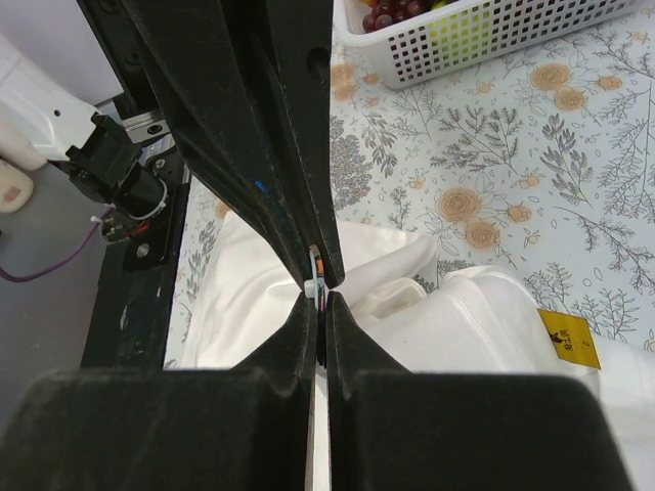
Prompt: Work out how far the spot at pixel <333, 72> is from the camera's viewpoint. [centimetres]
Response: 56.2 centimetres.

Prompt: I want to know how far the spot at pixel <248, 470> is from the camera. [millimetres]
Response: 34 millimetres.

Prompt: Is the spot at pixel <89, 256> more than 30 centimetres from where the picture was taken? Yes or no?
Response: Yes.

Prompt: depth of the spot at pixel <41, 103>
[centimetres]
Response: 39.2 centimetres.

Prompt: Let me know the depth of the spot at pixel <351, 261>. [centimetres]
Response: 40.4 centimetres.

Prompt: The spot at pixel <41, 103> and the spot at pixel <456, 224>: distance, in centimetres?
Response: 42.4 centimetres.

